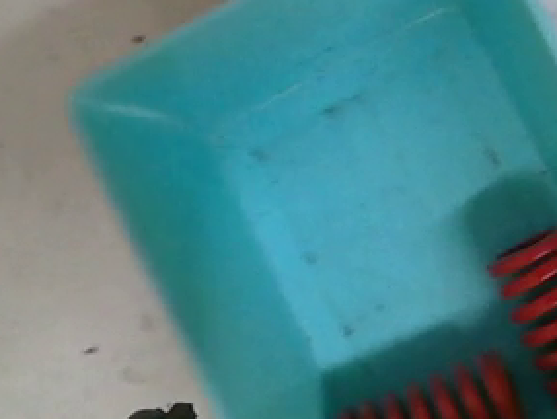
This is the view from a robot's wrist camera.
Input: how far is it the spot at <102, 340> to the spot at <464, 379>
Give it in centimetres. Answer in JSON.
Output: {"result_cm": 12.1}
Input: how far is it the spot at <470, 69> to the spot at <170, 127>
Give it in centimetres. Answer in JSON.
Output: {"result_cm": 9.0}
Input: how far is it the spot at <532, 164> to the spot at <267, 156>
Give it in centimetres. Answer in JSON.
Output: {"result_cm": 8.2}
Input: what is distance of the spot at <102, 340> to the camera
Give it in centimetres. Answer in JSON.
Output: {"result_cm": 25.9}
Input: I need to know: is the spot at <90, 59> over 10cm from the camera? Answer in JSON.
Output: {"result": true}
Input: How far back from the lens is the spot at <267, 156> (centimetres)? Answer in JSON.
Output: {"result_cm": 24.1}
